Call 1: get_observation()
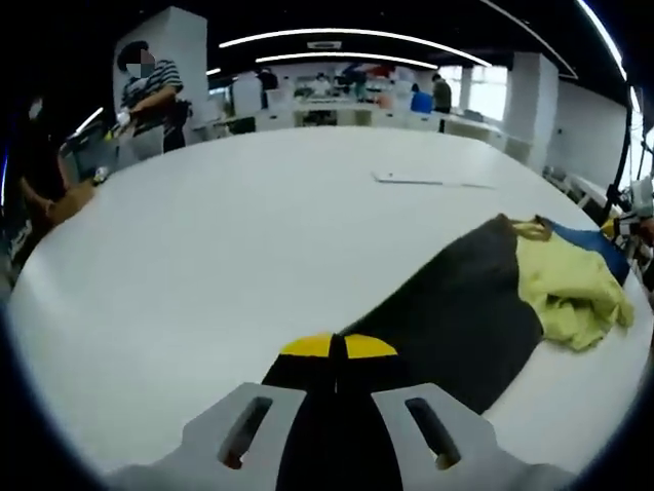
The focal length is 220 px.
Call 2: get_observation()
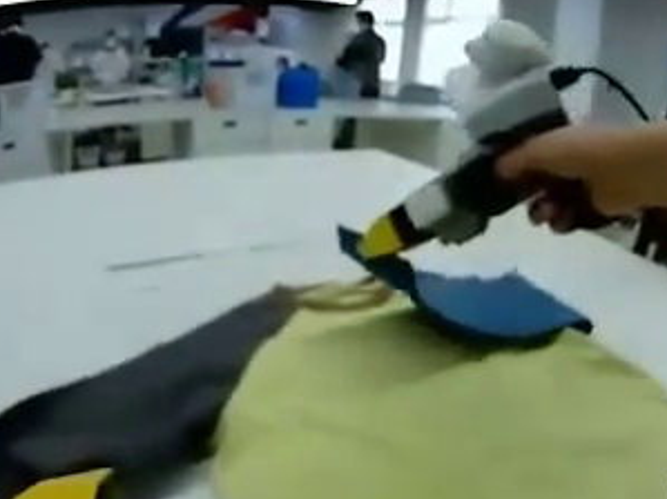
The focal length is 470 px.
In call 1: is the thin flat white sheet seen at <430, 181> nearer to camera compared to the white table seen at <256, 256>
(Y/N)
N
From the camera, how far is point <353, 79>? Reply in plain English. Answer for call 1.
Roughly 4.113 metres.
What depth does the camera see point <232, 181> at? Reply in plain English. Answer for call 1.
About 0.414 metres from the camera.
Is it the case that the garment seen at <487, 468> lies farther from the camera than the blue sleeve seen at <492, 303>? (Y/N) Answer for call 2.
N
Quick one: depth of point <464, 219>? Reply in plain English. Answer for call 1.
That's 0.271 metres.
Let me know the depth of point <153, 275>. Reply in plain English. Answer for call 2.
Estimated at 0.513 metres.
